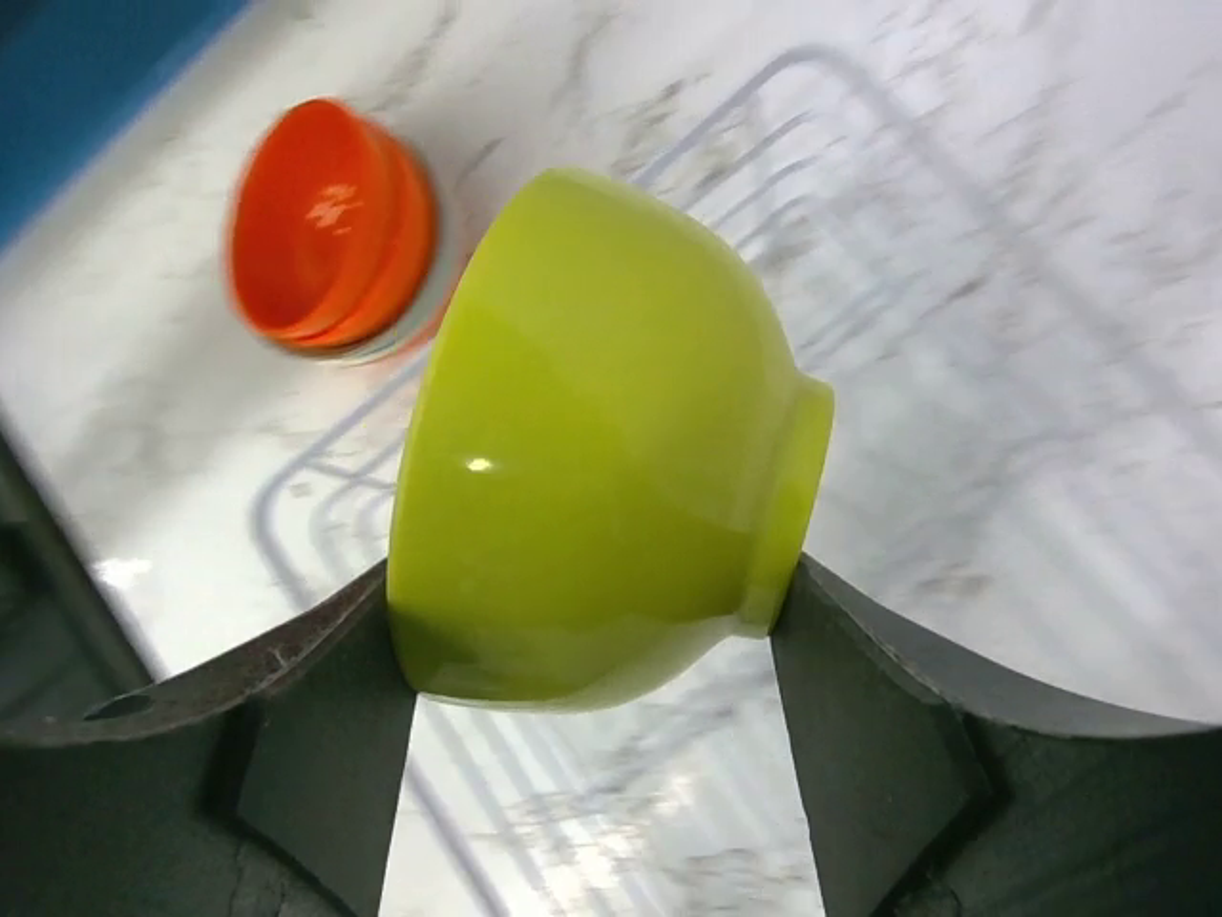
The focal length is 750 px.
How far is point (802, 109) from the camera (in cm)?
40.6
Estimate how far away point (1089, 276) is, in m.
0.37
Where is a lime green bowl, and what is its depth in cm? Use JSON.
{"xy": [592, 440], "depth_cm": 10.6}
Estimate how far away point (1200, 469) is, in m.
0.35
